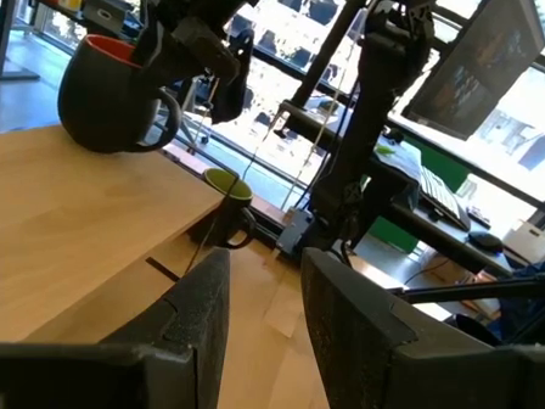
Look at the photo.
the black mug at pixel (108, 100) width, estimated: 11.9 centimetres
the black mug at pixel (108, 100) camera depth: 38.7 centimetres
